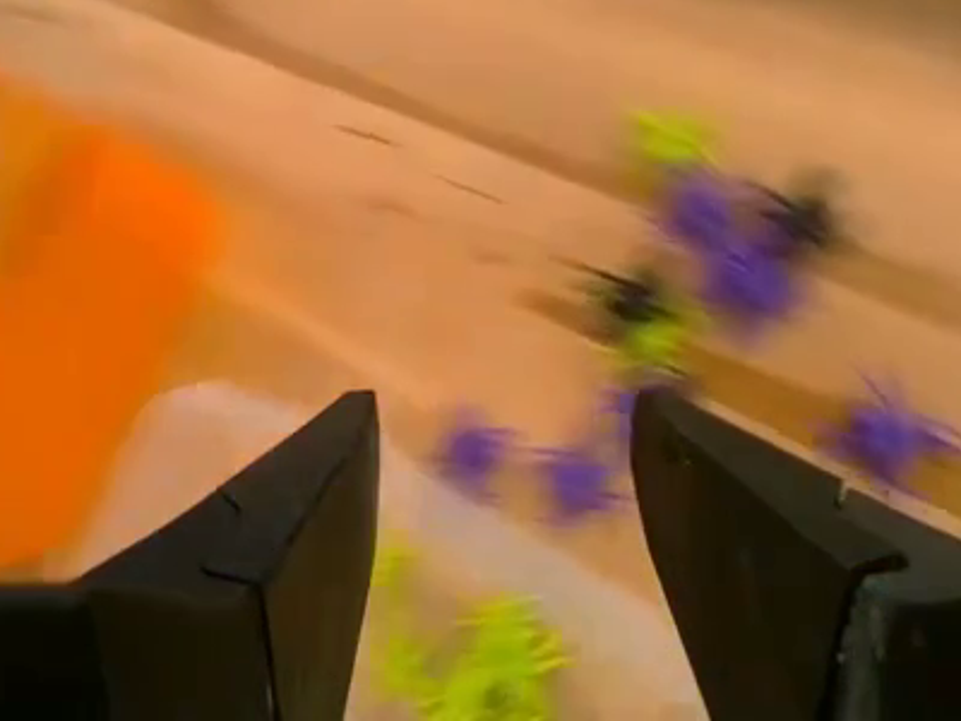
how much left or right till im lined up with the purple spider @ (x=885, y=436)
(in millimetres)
106 right
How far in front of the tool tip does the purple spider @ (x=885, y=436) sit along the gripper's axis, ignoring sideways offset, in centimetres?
8.2
